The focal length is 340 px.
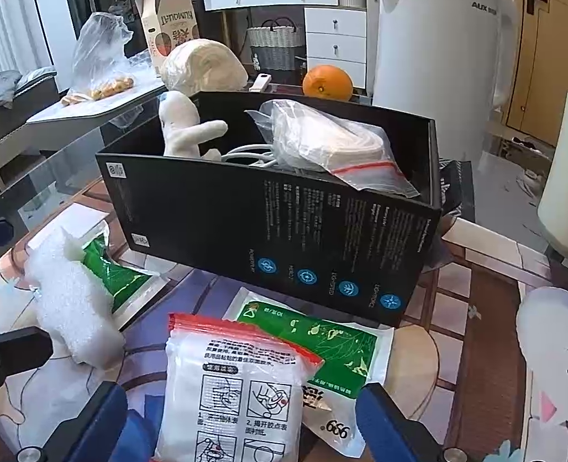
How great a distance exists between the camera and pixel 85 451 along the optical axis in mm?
60

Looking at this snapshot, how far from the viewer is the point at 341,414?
117 mm

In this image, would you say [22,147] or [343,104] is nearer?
[343,104]

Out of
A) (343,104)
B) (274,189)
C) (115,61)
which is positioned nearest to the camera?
(274,189)

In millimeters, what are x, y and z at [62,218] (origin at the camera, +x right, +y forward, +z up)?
(-189, 250, 20)

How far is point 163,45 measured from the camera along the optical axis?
1.012 metres

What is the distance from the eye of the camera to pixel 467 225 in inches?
9.33

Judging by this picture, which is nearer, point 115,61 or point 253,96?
point 253,96

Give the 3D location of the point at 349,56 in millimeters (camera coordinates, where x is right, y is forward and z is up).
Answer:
(385, 1708, 995)

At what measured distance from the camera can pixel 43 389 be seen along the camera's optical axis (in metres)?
0.128

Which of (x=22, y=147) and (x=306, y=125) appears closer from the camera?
(x=306, y=125)

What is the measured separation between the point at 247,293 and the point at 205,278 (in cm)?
3.0

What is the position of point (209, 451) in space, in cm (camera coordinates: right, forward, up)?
(-2.4, 9.4, -7.3)

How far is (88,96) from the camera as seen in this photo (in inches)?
39.01

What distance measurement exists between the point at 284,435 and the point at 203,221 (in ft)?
0.365

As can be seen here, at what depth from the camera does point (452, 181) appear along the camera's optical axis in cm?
16.9

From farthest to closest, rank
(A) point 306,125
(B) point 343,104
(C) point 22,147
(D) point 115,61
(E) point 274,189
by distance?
(C) point 22,147 > (D) point 115,61 > (B) point 343,104 > (A) point 306,125 > (E) point 274,189

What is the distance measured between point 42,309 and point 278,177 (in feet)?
0.450

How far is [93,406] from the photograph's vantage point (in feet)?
0.245

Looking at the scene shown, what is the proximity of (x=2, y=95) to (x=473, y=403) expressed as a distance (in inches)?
78.73

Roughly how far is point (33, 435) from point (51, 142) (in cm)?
125.2

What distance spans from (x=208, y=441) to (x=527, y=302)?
0.207 metres

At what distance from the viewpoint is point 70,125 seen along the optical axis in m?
0.909
